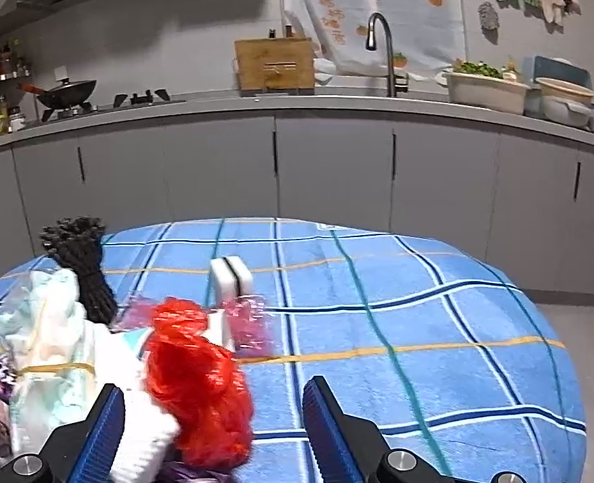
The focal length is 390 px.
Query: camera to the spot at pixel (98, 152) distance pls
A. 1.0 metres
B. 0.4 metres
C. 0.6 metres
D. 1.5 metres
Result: D
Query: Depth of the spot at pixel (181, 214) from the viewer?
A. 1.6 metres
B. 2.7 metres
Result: A
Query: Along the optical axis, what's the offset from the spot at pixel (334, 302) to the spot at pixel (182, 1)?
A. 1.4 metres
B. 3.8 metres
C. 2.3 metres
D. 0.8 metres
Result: A
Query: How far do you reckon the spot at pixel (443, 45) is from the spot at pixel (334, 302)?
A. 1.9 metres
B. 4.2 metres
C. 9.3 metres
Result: A
